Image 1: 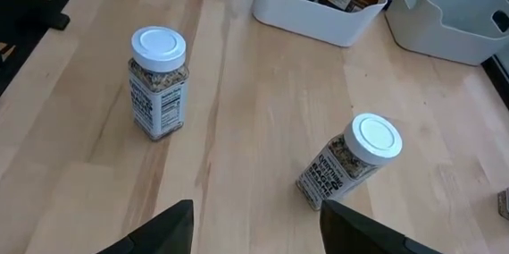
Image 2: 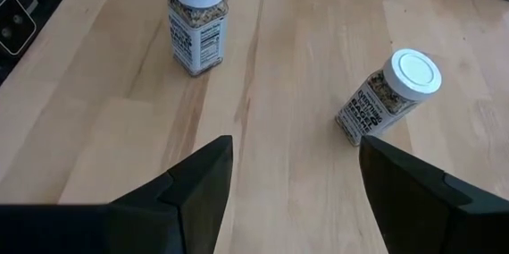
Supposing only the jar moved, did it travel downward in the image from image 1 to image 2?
no
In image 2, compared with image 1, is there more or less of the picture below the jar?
more
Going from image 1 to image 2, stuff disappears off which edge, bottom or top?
top
